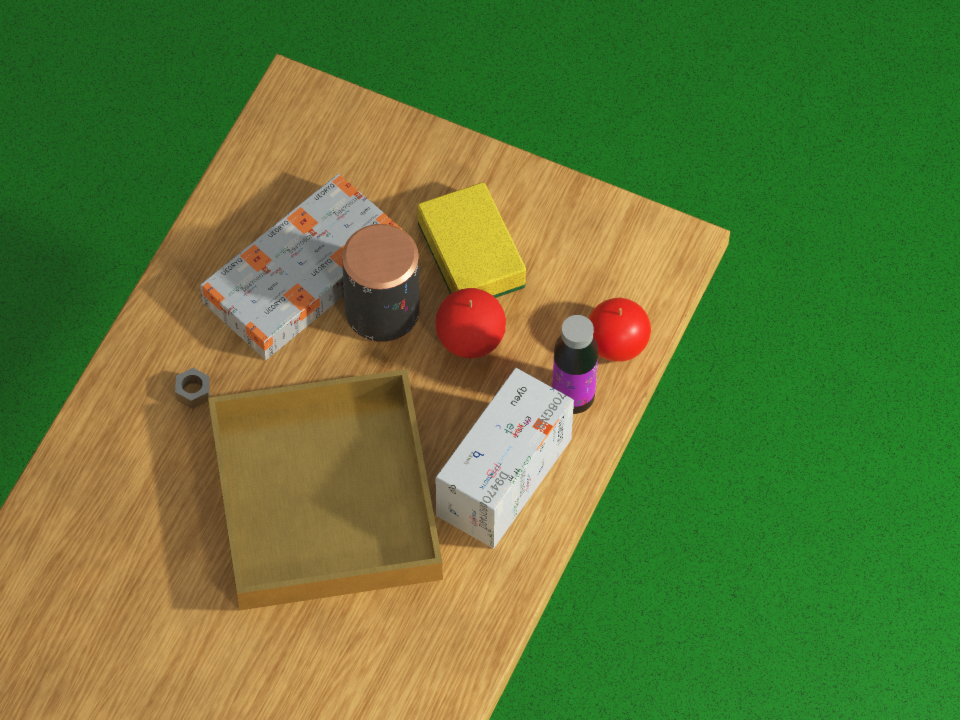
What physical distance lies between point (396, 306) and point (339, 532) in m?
0.23

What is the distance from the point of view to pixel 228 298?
3172 mm

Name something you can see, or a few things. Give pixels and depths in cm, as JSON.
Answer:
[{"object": "bottle", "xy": [576, 362], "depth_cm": 306.8}, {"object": "box", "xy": [291, 268], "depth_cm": 319.0}]

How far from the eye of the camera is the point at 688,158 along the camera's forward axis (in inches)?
166.05

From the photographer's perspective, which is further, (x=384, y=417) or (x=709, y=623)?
(x=709, y=623)

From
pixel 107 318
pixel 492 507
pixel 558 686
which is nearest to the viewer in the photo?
pixel 492 507

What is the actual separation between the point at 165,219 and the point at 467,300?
110.5cm

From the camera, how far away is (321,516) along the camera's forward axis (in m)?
3.09

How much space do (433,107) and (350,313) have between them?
112.6 centimetres

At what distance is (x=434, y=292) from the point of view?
321.9 centimetres

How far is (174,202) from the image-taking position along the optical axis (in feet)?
13.71

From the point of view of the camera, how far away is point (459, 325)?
313.2 centimetres

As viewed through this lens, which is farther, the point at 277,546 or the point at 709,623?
the point at 709,623

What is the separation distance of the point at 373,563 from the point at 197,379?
264 mm

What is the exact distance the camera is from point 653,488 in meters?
3.98

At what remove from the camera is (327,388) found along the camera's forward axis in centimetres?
312.8

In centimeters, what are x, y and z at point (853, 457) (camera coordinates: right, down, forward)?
(46.4, 12.1, 399.9)

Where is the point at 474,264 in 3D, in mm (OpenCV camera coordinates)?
(-5, -95, 3194)
